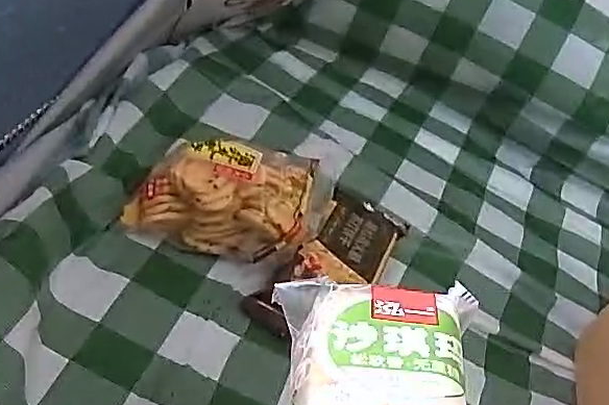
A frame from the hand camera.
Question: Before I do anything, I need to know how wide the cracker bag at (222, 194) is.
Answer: About 5.8 centimetres

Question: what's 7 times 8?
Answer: 56

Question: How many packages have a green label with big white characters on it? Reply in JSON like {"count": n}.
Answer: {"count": 1}

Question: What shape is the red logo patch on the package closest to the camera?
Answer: It's roughly rectangular.

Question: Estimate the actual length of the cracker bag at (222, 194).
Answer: About 8.4 centimetres

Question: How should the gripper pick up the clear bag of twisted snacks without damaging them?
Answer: Grip it gently with light force, since the snacks inside could break if squeezed.

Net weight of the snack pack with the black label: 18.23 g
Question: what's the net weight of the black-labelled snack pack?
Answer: 18.23 g

